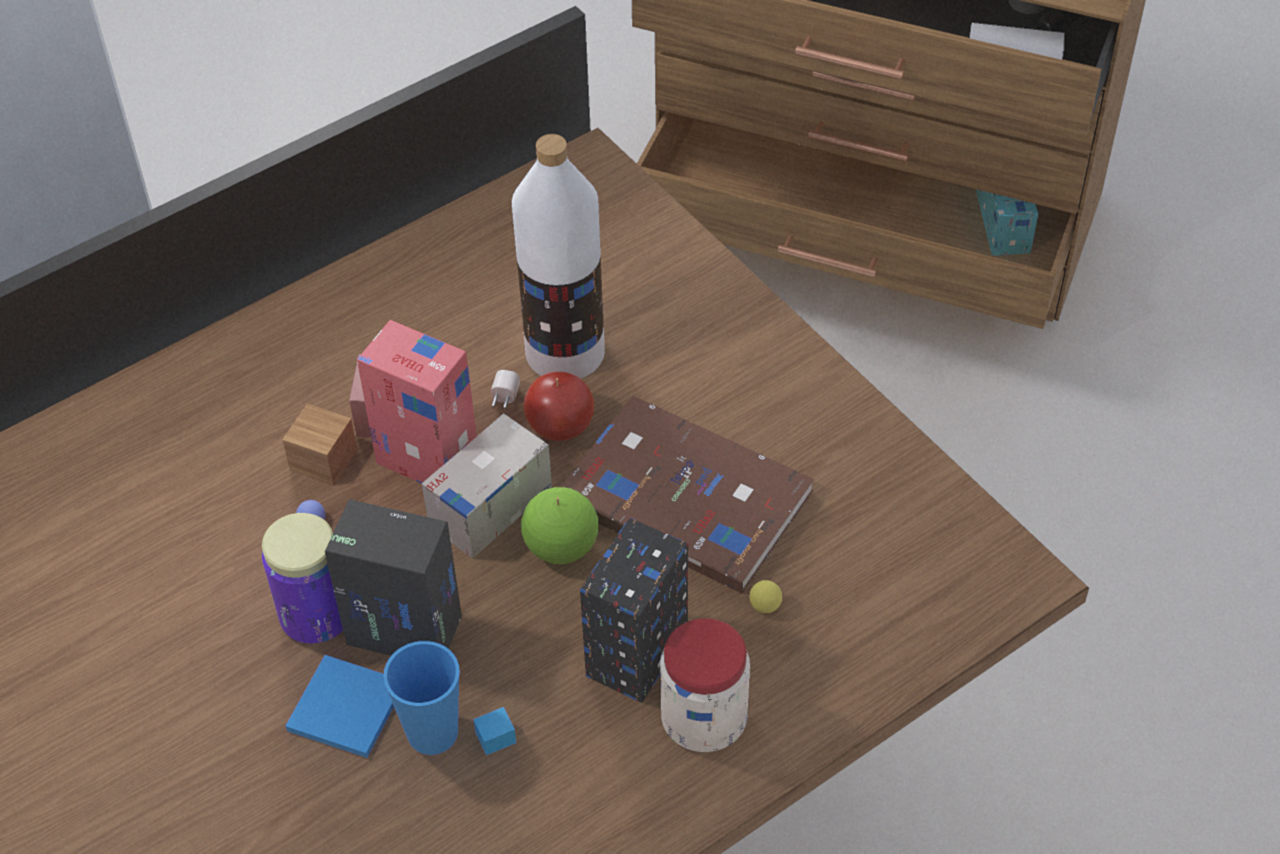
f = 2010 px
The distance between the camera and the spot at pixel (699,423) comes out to 2.2m.
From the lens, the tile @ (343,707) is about 1.9m away.
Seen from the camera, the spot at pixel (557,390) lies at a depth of 2.1m.
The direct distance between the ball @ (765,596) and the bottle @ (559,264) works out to 0.4m.
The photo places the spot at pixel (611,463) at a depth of 2.1m.
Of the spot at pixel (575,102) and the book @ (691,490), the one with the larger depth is the spot at pixel (575,102).
